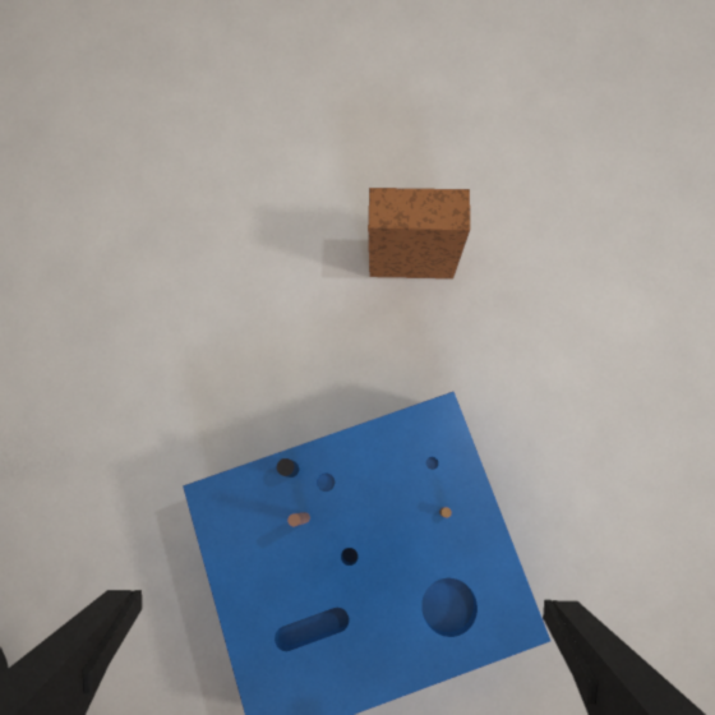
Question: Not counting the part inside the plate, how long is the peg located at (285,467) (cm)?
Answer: about 2.3 cm

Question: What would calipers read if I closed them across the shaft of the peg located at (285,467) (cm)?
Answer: about 1.0 cm

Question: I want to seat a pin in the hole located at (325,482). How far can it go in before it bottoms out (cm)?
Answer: about 0.5 cm

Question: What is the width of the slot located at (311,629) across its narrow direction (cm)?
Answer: about 1.3 cm

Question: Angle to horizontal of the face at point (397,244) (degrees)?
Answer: about 90°

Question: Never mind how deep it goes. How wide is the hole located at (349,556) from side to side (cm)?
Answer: about 1.0 cm

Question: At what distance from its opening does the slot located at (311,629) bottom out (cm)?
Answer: about 1.5 cm

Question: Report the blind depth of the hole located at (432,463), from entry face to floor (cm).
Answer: about 0.5 cm

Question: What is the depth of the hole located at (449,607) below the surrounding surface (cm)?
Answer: about 1.4 cm

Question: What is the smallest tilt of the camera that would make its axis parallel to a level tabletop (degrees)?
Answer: about 77°

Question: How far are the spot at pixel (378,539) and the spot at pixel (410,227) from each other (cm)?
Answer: about 18.7 cm

